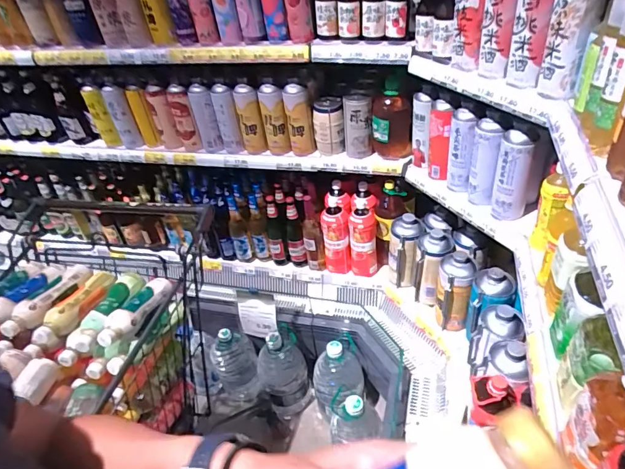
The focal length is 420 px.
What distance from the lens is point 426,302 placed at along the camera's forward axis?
1367mm

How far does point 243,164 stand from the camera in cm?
149.7

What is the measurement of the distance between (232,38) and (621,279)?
1179mm

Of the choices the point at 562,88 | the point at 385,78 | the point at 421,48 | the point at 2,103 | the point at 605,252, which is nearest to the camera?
the point at 605,252

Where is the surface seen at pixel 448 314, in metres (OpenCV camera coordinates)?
(0.412, 0.242, 1.241)

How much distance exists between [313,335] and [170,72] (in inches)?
39.95

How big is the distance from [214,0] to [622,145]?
108.3 cm

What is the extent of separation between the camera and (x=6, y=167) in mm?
1911

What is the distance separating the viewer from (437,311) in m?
1.35

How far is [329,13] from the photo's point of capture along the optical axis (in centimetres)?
110.6

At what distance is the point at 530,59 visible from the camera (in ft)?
2.62

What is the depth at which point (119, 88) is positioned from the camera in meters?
1.52

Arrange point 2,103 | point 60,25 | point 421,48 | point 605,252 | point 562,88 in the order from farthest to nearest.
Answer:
point 2,103
point 60,25
point 421,48
point 562,88
point 605,252

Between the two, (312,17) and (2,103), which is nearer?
(312,17)

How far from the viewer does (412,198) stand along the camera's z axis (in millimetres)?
1465

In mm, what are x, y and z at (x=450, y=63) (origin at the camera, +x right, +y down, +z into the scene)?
(335, -415, 997)

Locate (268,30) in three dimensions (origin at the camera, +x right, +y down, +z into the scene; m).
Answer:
(-0.121, -0.572, 1.182)

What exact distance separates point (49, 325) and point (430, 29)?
107.3 centimetres

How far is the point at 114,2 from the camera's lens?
49.33 inches

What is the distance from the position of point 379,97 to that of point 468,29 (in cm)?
35.2

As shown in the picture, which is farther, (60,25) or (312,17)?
(60,25)

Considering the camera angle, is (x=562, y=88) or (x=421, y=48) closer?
(x=562, y=88)

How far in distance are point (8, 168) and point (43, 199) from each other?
0.707ft
